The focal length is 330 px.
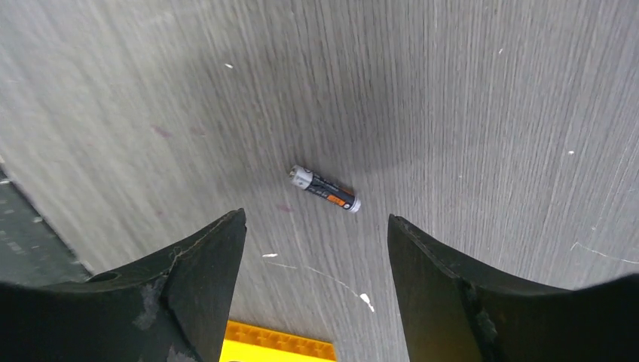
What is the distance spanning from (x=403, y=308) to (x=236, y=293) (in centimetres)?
12.9

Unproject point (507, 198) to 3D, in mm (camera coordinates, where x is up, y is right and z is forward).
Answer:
(-11, 121, 210)

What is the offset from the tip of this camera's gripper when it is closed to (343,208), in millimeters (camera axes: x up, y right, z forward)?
(2, 16, 35)

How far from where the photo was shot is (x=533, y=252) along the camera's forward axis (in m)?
0.247

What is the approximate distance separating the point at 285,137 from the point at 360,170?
4.5 cm

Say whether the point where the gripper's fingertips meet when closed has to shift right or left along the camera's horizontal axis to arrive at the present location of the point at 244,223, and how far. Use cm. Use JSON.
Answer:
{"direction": "left", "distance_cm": 3.2}

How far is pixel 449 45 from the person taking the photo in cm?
15.0

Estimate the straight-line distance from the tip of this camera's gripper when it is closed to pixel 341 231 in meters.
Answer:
0.053

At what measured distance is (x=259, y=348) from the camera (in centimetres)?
22.2

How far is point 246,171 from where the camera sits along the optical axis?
0.165 m

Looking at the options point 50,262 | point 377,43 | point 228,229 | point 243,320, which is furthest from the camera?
point 243,320

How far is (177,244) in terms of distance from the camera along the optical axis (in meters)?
0.101

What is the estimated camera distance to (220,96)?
14.3 cm

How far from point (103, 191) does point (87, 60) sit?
0.201ft

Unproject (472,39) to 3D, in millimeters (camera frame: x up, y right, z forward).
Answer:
(66, 70, 150)

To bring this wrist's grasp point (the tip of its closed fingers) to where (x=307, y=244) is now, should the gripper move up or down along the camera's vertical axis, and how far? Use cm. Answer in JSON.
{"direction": "down", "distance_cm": 2.1}

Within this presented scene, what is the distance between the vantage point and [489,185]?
0.660ft

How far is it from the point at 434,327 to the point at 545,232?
0.202 meters

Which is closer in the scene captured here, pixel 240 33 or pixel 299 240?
pixel 240 33

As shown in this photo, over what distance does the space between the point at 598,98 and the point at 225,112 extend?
0.203m

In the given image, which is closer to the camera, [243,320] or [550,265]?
[243,320]

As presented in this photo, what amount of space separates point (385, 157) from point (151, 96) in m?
0.116

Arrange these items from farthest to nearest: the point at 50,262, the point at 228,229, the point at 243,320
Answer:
the point at 243,320 > the point at 50,262 > the point at 228,229

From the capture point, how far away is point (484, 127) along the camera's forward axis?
17.8cm

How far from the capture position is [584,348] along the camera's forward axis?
0.139 feet

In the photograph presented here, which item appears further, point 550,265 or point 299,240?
point 550,265

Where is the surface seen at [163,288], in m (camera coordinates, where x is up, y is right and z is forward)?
(-0.024, -0.035, 0.072)
